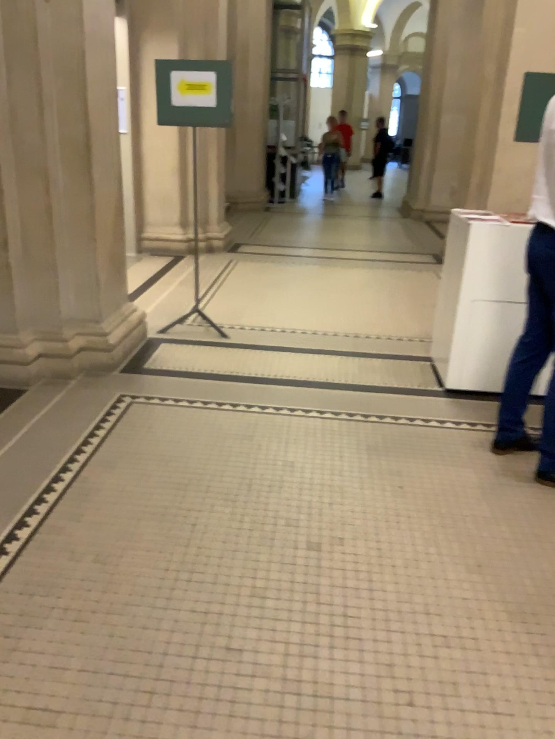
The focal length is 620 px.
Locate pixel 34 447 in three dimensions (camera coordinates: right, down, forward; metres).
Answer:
(-1.11, 0.40, 2.86)

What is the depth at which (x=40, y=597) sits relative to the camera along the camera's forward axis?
6.45 ft

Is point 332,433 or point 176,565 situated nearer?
point 176,565

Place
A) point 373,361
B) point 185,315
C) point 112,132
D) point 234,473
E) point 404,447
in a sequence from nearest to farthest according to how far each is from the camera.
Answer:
point 234,473 → point 404,447 → point 112,132 → point 373,361 → point 185,315

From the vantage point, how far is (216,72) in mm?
4109

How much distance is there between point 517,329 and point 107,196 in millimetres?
2498

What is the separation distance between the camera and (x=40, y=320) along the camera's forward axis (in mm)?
3598

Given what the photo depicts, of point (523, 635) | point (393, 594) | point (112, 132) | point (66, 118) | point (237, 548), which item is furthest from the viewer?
point (112, 132)

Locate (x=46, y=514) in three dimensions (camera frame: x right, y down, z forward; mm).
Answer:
(-880, 584, 2381)

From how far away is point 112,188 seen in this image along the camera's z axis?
3.70 metres

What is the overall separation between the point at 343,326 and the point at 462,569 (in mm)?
2721

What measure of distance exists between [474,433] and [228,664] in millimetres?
1887

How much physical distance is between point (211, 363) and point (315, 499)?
1.59 metres

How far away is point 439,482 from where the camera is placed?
2.72 meters

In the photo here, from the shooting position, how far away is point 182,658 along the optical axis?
1767 mm

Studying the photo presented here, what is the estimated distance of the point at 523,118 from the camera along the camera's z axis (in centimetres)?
399

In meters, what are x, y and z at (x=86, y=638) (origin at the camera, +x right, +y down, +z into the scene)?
(-0.55, 0.81, 1.82)

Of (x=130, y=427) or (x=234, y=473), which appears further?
(x=130, y=427)

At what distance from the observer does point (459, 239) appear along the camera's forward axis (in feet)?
11.5

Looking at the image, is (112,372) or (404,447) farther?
(112,372)

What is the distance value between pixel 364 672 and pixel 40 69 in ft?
10.4

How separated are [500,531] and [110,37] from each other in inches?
126

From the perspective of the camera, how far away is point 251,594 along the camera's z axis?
202cm
